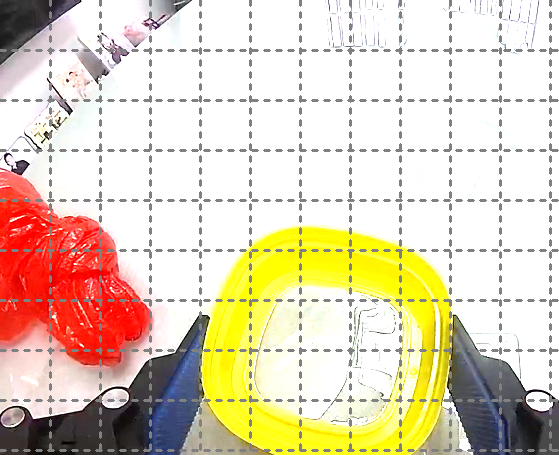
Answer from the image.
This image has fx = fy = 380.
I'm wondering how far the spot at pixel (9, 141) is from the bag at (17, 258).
113.2 cm.
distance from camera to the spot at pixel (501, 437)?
6.0 cm.
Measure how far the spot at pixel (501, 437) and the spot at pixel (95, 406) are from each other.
8.9 cm.
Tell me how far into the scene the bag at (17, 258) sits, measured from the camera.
14.5 cm.
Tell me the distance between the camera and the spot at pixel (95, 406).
7.3 cm.
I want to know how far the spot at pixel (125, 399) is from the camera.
7.6 cm.
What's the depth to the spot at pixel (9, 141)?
95.2 cm.
